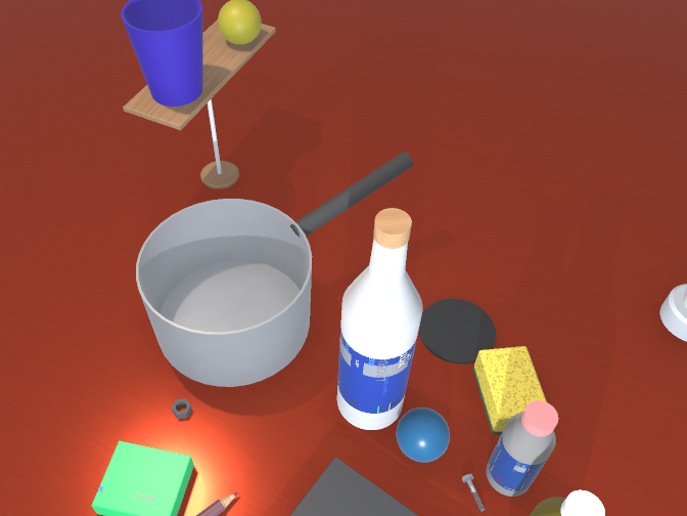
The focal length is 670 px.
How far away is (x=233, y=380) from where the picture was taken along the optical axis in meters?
0.774

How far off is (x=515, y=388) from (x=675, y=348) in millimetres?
234

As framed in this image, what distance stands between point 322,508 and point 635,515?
1.059 ft

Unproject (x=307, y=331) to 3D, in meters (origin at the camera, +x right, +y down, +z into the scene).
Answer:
(-0.045, 0.090, 0.825)

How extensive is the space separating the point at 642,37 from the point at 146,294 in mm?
1041

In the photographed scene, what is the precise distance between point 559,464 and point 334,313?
0.310 metres

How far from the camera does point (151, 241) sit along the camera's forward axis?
0.783 metres

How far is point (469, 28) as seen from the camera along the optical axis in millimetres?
1295

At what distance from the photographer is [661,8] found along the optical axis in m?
1.355

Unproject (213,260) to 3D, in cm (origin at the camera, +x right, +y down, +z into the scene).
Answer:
(-17.5, 0.4, 89.4)

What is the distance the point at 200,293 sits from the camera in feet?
2.842

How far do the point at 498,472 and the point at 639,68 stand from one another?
0.847 m

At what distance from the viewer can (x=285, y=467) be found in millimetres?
725

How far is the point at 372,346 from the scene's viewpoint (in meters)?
0.628

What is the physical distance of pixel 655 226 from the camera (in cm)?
97.5

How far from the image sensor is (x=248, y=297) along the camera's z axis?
86.5 centimetres

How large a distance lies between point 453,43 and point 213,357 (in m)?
0.809

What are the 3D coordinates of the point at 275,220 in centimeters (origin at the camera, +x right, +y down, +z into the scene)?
(-8.4, -4.6, 82.6)

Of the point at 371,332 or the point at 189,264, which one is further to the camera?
the point at 189,264
